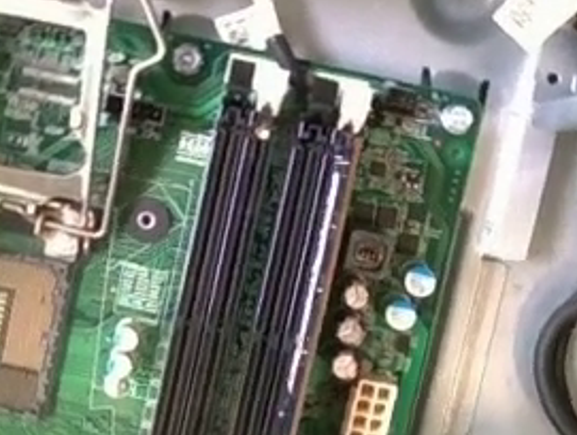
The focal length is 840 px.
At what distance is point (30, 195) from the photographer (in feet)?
0.703

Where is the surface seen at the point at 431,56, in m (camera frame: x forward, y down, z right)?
(0.234, -0.044, 0.039)

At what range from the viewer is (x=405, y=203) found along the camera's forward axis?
0.226 m

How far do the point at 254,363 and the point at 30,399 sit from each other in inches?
2.40

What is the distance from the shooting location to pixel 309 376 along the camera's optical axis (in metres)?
0.217

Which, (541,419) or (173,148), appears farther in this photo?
(541,419)

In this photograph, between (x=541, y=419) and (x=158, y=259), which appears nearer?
(x=158, y=259)

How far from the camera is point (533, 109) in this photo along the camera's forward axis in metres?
0.229

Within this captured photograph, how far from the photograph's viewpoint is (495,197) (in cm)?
23.5

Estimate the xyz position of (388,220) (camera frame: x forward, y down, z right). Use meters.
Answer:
(0.226, 0.001, 0.026)

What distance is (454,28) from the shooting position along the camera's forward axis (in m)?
0.234

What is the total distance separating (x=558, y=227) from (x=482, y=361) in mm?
44

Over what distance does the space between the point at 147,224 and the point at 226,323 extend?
0.109ft

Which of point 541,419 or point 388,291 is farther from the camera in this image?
point 541,419

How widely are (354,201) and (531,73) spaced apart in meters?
0.060

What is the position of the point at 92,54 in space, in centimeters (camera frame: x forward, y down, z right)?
(19.7, -3.9, -4.7)

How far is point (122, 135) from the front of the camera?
0.207 meters

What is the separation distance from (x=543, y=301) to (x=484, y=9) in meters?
0.084

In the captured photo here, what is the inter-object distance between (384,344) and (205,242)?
2.18 inches

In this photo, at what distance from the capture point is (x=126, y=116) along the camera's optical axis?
0.204m

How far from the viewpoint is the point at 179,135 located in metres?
0.222
